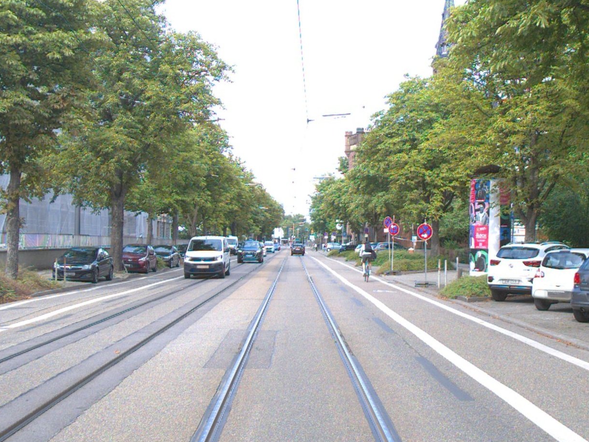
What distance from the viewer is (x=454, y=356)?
10.8 metres

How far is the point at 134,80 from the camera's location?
114ft

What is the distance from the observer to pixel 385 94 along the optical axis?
47.0 metres

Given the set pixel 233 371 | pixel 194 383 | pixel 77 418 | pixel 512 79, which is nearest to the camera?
pixel 77 418

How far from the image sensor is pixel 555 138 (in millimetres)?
29160

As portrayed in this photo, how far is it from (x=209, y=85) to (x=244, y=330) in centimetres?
2341

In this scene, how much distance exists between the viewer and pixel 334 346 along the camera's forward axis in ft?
38.2

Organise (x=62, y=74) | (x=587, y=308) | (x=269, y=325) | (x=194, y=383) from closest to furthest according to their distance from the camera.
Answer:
(x=194, y=383) → (x=269, y=325) → (x=587, y=308) → (x=62, y=74)

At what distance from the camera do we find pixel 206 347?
36.7 feet

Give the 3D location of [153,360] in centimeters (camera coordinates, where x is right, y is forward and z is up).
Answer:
(-181, 992, -171)

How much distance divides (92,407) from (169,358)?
3221mm

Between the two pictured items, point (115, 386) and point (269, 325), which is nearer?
point (115, 386)

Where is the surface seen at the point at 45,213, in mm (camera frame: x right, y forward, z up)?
(-20090, 63010, 558)

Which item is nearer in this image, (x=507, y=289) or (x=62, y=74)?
(x=507, y=289)

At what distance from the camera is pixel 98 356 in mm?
10354

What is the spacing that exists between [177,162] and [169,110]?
41.0 feet

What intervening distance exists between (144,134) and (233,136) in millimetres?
28757

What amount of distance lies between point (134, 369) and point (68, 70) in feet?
59.8

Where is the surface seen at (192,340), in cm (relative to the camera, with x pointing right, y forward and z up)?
(-159, 1211, -178)

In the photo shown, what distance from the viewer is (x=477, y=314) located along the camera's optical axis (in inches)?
710

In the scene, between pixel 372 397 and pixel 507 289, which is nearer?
pixel 372 397

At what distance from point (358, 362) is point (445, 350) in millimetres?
2070

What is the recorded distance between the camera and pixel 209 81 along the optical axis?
36.9 m
